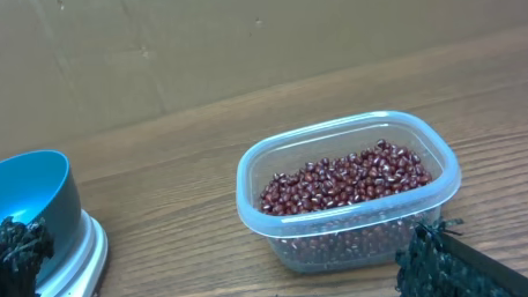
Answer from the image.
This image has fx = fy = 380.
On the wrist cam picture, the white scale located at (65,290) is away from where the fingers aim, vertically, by 204 mm down.
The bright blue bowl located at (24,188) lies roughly 388 mm from the fingertips.
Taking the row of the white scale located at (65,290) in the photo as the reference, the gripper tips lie above it.
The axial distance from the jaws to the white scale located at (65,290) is 150 mm.
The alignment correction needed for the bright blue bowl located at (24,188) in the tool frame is 224 mm to the left and 181 mm down.
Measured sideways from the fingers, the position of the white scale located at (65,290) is 139 mm to the left.
